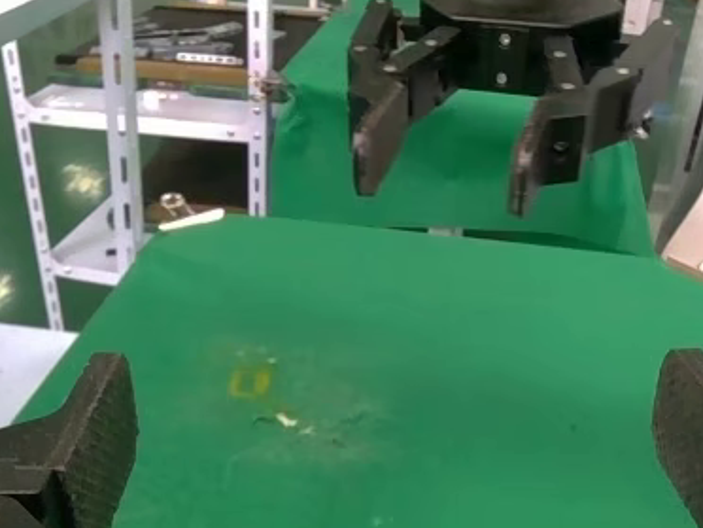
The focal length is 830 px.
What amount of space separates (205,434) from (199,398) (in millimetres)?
40

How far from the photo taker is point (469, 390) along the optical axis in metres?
0.66

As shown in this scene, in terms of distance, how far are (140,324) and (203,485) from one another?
0.656ft

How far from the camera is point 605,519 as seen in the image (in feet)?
1.78

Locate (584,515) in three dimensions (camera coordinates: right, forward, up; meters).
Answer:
(0.157, 0.545, -0.170)

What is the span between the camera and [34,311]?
2077 mm

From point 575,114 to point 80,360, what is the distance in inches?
18.14

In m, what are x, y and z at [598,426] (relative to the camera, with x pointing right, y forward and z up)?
(0.188, 0.626, -0.125)

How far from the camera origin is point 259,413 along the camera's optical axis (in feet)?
2.01

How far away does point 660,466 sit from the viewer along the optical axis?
590 mm

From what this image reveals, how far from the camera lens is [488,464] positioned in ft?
1.91

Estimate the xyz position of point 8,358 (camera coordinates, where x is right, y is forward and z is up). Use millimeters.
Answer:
(-331, 779, -91)

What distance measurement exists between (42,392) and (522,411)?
1.201 ft

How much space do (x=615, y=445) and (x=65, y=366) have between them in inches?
16.76

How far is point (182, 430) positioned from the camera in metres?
0.59

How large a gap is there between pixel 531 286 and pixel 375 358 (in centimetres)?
20.3

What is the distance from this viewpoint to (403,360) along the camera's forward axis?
0.68 m

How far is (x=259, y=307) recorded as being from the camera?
73.7 centimetres
